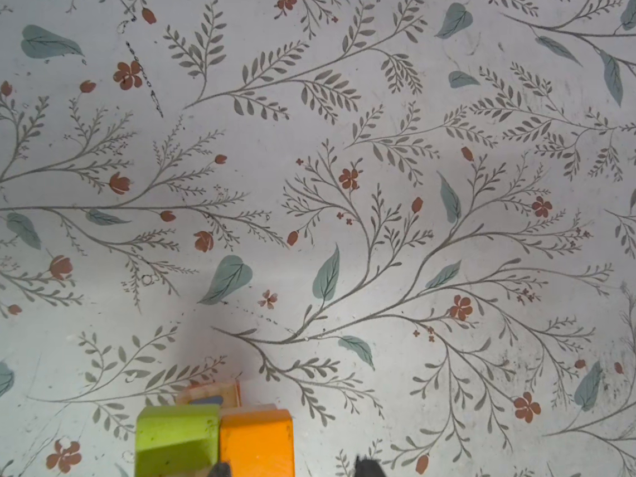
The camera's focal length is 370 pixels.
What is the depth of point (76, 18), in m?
0.218
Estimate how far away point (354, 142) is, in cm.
24.0
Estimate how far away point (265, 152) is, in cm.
23.0
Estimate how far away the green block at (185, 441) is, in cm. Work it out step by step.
Real span ≈ 2.9 cm
Edges: (135, 444), (218, 440)
Span in the image = √((218 − 135)² + (444 − 440)²) = 83 px
Distance = focal length × real span ÷ span in the image = 370 × 2.9 ÷ 83 = 12.9 cm
